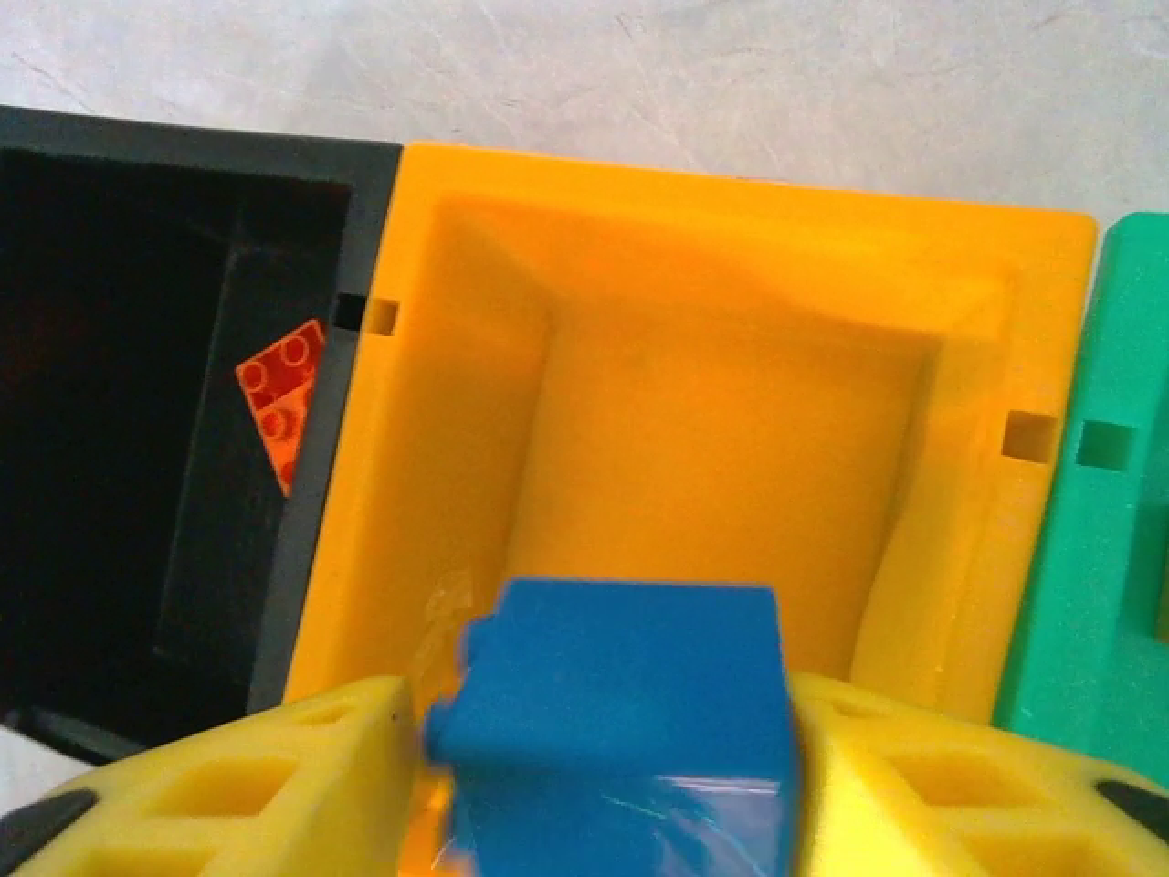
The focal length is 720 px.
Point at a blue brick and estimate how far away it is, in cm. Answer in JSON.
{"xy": [618, 704], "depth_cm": 8.0}
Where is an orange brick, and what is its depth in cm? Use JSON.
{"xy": [278, 395], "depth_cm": 21.3}
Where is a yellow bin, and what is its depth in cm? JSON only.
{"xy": [731, 205], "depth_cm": 12.1}
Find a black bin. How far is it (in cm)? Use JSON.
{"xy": [110, 547], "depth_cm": 21.8}
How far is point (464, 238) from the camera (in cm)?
14.3
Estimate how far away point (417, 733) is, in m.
0.094
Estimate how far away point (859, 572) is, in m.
0.181
